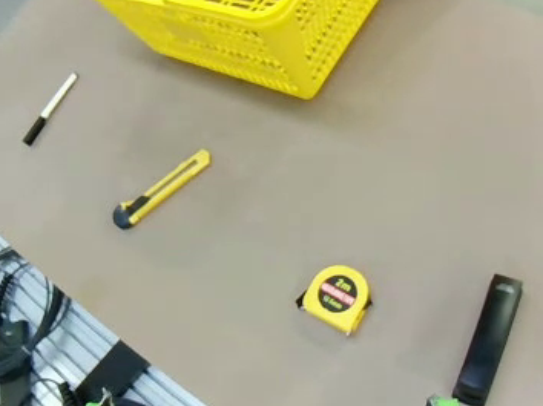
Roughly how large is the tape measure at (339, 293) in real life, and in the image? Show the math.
Real size ≈ 5.8 cm
Endpoints: (323, 321), (354, 270)
Size in the image = √((354 - 323)² + (321 - 270)²) = 60 px
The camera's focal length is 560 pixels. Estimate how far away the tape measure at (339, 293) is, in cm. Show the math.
Depth = focal length · real size / size in the image = 560 · 5.8 / 60 = 54.1 cm
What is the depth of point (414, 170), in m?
0.581
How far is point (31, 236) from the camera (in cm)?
73.4
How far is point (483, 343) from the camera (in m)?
0.453
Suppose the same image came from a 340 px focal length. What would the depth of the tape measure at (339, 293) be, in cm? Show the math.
Depth = focal length · real size / size in the image = 340 · 5.8 / 60 = 32.9 cm
